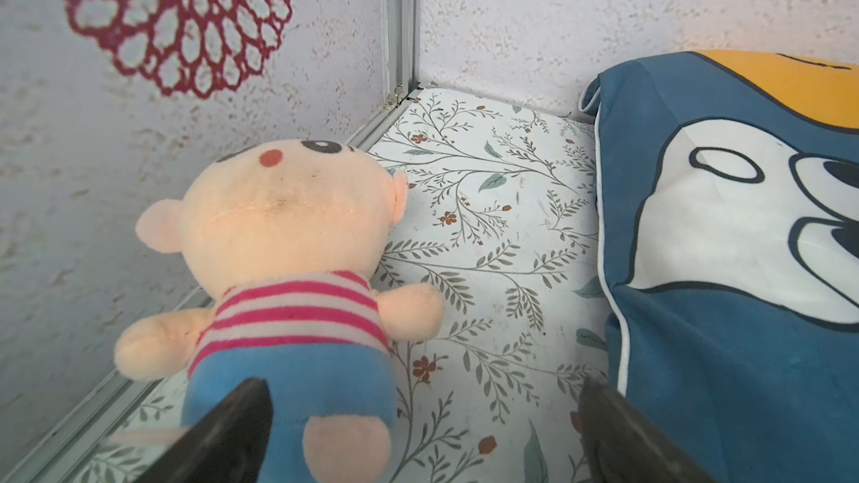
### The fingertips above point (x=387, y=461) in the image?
yes

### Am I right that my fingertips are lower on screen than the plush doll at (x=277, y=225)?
yes

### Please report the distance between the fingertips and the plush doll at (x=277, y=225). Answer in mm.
107 mm

